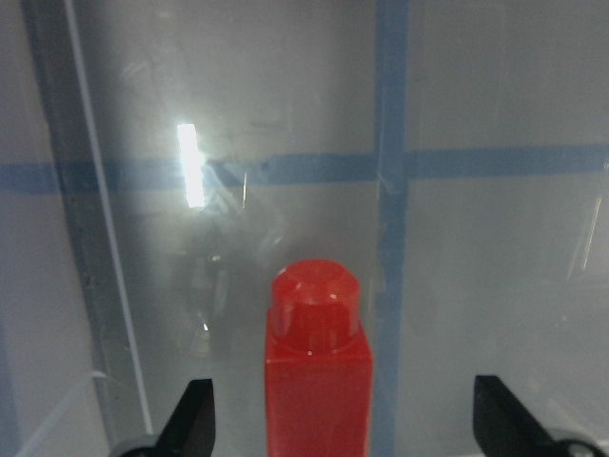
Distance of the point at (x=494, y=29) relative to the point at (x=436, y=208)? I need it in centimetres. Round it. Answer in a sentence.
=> The distance is about 6 cm.
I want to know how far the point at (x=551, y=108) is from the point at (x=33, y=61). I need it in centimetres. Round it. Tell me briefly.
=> Around 16 cm.
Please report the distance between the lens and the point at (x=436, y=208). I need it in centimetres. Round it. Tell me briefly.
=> About 15 cm from the camera.
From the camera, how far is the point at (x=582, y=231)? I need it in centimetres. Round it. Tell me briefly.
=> Roughly 16 cm.
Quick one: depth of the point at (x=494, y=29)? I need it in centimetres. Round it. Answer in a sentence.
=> I'd say 13 cm.
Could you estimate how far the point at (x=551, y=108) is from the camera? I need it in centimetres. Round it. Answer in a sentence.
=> It's about 14 cm away.
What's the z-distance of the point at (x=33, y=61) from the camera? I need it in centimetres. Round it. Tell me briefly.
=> Estimated at 13 cm.
